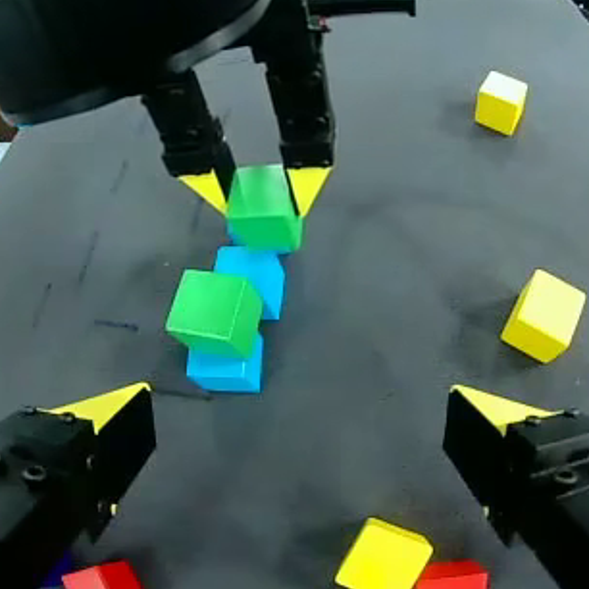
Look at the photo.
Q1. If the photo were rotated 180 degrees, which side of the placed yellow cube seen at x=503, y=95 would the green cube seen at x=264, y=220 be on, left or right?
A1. right

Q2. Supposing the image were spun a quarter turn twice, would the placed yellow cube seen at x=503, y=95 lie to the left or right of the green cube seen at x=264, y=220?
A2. left

